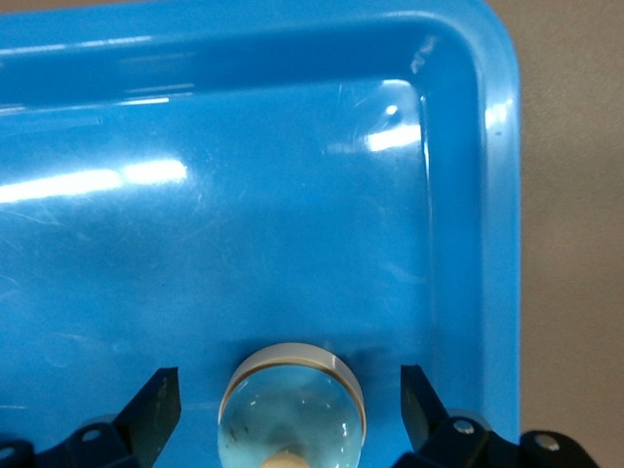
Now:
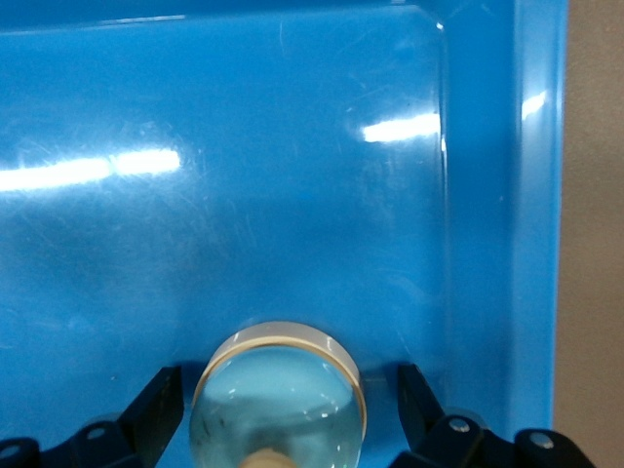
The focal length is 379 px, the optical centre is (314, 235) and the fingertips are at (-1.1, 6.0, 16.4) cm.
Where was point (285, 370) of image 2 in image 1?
[296, 385]
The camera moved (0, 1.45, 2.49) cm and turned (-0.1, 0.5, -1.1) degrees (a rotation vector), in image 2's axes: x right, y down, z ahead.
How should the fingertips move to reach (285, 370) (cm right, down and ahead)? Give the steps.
Match in image 1: (296, 385)
Lens distortion: small
Corrected for the turn = (296, 385) rotated by (0.1, -0.5, 1.1) degrees = (290, 384)
Shift in y = 384 - 370 = 14 px
Pixels from centre = 384 - 235 = 149 px
Depth = (focal length * move down - pixels from centre * move ahead) / shift = (379 * 1.45 - 149 * 2.49) / 14 = (549.55 - 371.01) / 14 = 178.54 / 14 = 12.8 cm
Right of the camera = (x - centre x) * depth / focal length = (285 - 314) * 12.8 / 379 = -1.0 cm
Down from the camera = (y - centre y) * depth / focal length = (370 - 235) * 12.8 / 379 = 4.6 cm
Offset = (right, down, depth) - fingertips = (-1.0, 4.6, 12.8) - (-1.1, 6.0, 16.4) = (0.1, -1.4, -3.6) cm
Between the fingers? maybe
